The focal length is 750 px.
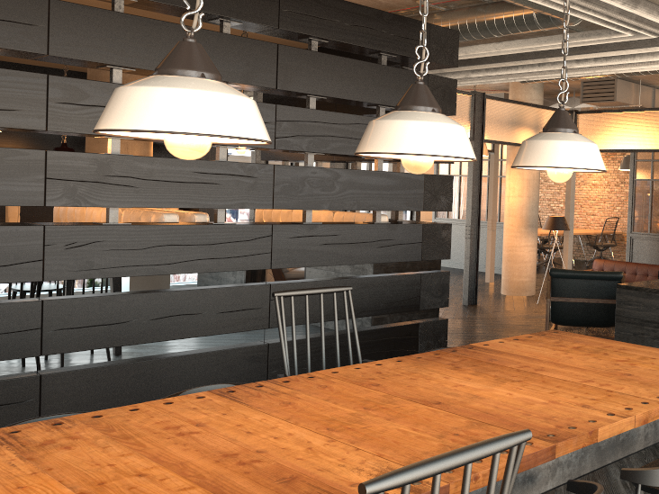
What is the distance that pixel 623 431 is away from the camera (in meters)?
2.13

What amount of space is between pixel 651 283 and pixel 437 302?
1732mm

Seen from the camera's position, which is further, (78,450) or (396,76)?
(396,76)

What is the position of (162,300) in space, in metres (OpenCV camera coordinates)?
(-0.89, 0.30, 4.98)

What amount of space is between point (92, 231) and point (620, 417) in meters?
3.36

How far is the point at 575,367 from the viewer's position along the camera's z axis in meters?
2.81

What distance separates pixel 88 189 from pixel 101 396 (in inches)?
44.5

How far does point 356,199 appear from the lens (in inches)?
221

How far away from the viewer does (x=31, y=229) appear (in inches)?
182

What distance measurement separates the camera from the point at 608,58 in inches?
253

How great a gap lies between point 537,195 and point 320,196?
585 cm

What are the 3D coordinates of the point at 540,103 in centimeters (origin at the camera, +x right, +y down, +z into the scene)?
(284, -204, 1041)

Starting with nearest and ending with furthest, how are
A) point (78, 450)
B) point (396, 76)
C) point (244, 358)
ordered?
point (78, 450) → point (244, 358) → point (396, 76)

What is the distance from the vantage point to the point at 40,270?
4.65m

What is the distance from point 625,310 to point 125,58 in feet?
11.3

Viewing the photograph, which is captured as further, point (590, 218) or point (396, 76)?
point (590, 218)

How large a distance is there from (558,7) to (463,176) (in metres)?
9.47

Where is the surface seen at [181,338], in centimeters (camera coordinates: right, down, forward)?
(-80, 53, 506)

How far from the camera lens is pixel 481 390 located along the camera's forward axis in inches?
100

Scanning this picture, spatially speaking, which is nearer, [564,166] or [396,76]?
[564,166]

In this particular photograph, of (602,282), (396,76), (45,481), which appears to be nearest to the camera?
(45,481)

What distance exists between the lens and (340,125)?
5502 millimetres

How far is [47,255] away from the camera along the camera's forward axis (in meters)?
4.66
